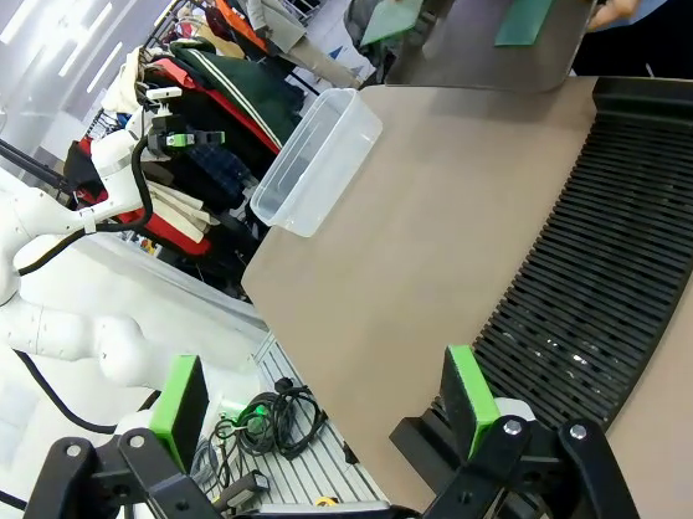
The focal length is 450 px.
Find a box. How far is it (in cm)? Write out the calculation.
Position in the image: (317, 160)
Edge pixels: (276, 224), (361, 98)
Apparent size = √((361 − 276)² + (224 − 98)²) = 152 px
Physical size ≈ 29.7 cm
Depth = focal length × physical size / apparent size = 450 × 29.7 / 152 = 87.9 cm
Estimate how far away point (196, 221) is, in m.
2.117
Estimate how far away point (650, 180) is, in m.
0.361
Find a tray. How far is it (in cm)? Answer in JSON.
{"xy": [463, 39], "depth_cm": 66.3}
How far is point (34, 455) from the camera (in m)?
1.877
